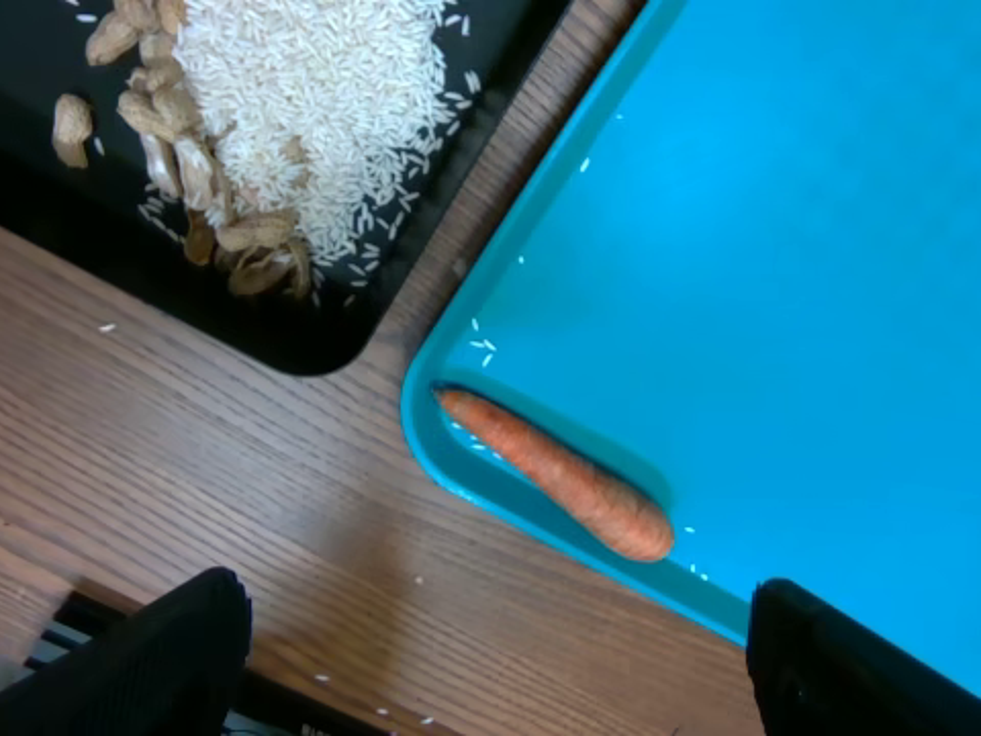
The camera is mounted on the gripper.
Quick one: the carrot relative to the gripper fingertips, in inches, axes x right, y down, z forward?

[1.8, 1.0, 7.6]

